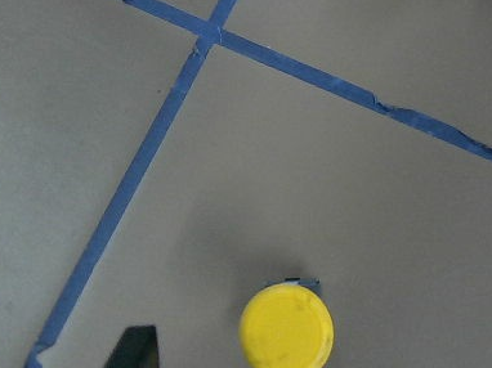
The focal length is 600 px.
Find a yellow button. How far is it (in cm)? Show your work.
Position in the image: (285, 332)
Edges: (240, 333), (332, 333)
Apparent size = 332 - 240 = 92 px
Real size: about 3.8 cm
Distance = focal length * real size / apparent size = 600 * 3.8 / 92 = 24.8 cm
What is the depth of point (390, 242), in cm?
32.3
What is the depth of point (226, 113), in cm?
34.5
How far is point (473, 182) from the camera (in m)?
0.33
